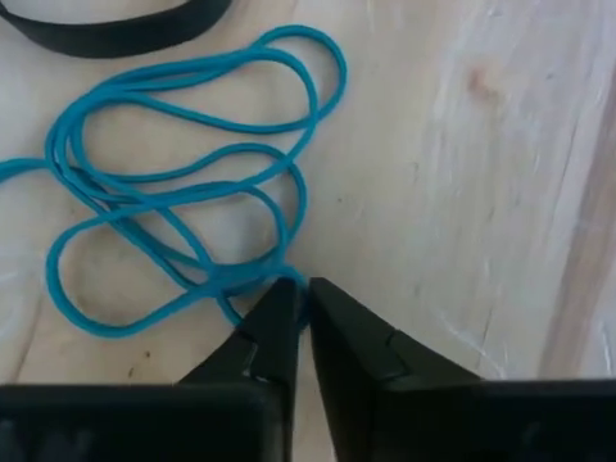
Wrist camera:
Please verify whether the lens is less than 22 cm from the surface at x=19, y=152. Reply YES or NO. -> YES.
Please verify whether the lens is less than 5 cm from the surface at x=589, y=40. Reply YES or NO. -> NO.
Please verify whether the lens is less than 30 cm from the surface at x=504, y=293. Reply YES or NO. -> YES.
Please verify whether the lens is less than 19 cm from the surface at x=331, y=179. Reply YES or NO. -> YES.
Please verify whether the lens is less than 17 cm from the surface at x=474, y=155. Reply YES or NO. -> YES.
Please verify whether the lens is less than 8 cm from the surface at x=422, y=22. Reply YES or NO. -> NO.
